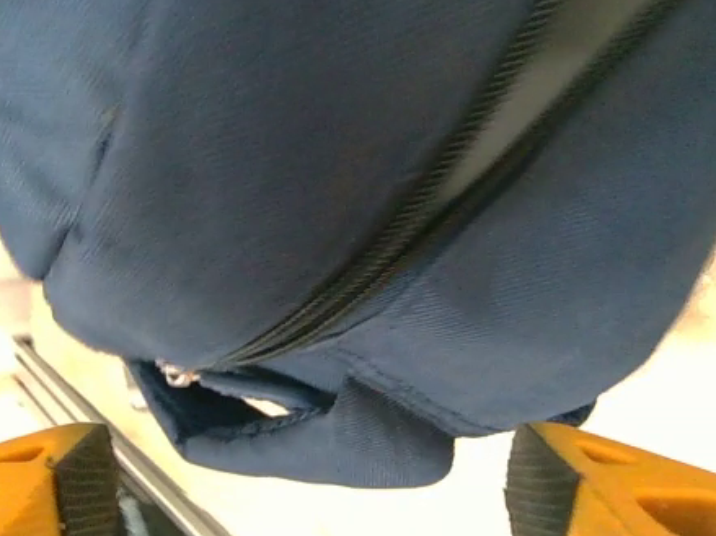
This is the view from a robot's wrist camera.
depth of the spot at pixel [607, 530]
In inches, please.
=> Roughly 2.7 in.
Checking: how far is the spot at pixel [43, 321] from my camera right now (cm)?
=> Roughly 64.4 cm.
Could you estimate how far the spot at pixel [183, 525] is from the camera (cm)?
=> Roughly 44.6 cm.
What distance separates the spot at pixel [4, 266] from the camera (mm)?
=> Roughly 684 mm.
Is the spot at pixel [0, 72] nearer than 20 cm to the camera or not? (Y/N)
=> Y.
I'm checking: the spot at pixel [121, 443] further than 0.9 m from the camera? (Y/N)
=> N.
